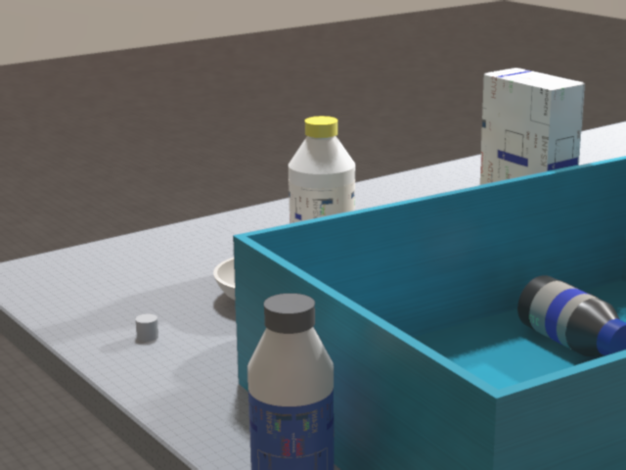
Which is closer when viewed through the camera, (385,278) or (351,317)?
(351,317)

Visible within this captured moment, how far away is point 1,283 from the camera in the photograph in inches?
42.86

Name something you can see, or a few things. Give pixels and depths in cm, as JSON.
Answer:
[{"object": "bottle", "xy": [571, 317], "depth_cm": 90.7}]

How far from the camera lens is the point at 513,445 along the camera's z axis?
0.62 m

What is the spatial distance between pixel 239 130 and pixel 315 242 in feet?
10.84

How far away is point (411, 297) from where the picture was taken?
3.103ft

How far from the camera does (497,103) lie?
1.04 metres

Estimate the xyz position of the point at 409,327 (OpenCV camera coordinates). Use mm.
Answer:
(79, 76, 954)

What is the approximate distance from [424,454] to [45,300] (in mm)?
487

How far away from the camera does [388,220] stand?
0.91 m

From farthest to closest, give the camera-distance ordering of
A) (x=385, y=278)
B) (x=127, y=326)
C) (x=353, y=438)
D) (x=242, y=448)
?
(x=127, y=326), (x=385, y=278), (x=242, y=448), (x=353, y=438)

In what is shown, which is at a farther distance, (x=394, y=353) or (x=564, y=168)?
(x=564, y=168)

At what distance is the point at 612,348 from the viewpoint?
2.904 ft

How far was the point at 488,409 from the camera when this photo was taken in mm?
614

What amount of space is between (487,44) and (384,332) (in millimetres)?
5151

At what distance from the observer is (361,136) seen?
4058 mm

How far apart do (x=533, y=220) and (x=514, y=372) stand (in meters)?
0.16

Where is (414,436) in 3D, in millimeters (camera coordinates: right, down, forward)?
(59, 118, 683)
